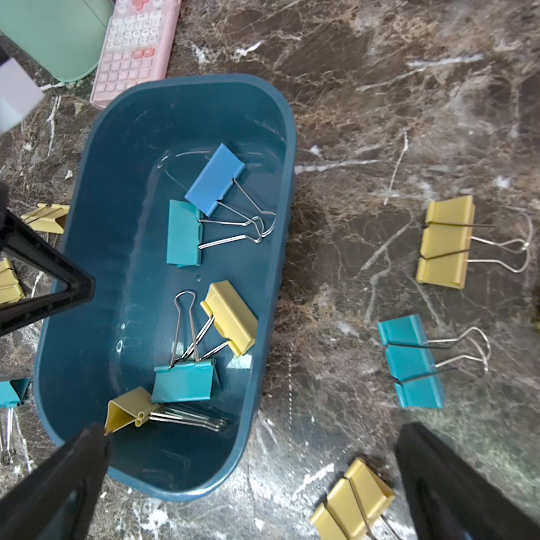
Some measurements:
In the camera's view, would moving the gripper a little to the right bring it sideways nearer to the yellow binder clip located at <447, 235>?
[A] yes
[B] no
A

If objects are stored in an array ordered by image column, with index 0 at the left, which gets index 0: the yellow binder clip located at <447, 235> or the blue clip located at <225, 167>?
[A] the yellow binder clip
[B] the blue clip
B

